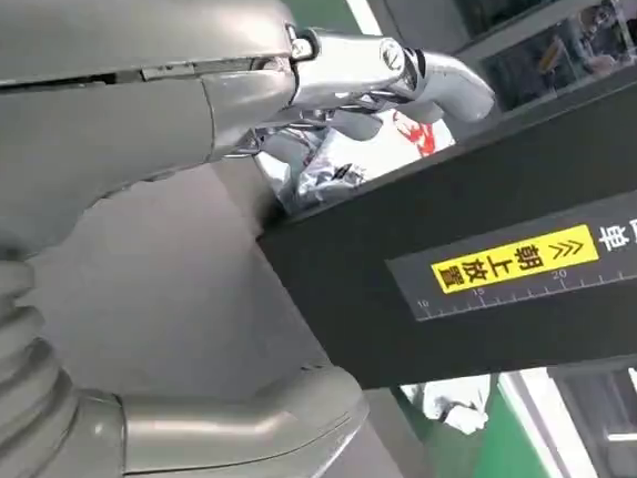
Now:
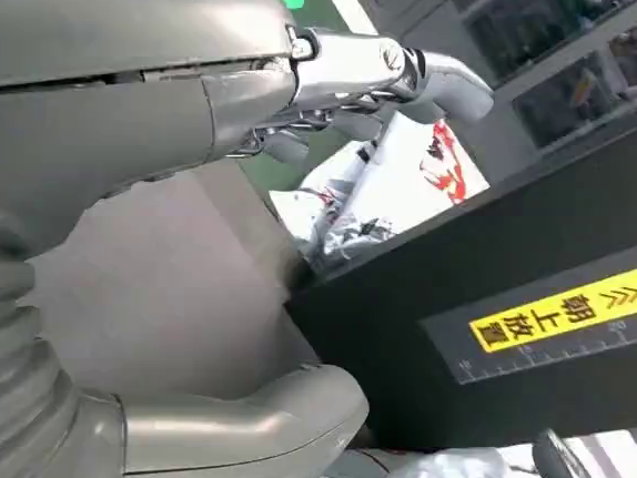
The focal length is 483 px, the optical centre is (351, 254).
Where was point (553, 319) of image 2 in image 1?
[505, 266]
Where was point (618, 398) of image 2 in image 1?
[553, 338]
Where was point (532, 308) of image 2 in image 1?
[488, 255]
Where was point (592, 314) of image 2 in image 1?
[540, 263]
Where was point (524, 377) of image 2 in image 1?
[474, 316]
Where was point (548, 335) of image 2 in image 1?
[500, 280]
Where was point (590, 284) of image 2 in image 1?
[541, 236]
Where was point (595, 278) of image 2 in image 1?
[546, 231]
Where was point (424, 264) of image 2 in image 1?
[394, 209]
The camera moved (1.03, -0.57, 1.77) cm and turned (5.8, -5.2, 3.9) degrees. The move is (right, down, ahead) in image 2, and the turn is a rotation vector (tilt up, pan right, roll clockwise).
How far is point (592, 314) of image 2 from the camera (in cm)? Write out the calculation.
In image 1: (540, 263)
Lens distortion: small
With the camera's turn undone = (540, 263) rotated by (-5.8, 5.2, -3.9) degrees = (596, 298)
Shift in y = 298 - 314 = -16 px
Pixels from centre = 298 - 254 = 44 px
Depth = (focal length * move down - pixels from centre * move ahead) / shift = (483 * (-0.57) - 44 * 1.77) / (-16) = (-275.31 - 77.88) / (-16) = -353.19 / (-16) = 22.1 cm
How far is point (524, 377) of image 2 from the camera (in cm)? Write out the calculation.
In image 1: (474, 316)
Lens distortion: small
With the camera's turn undone = (474, 316) rotated by (-5.8, 5.2, -3.9) degrees = (530, 359)
Shift in y = 359 - 377 = -18 px
Pixels from centre = 359 - 254 = 105 px
Depth = (focal length * move down - pixels from centre * move ahead) / shift = (483 * (-0.57) - 105 * 1.77) / (-18) = (-275.31 - 185.85) / (-18) = -461.16 / (-18) = 25.6 cm
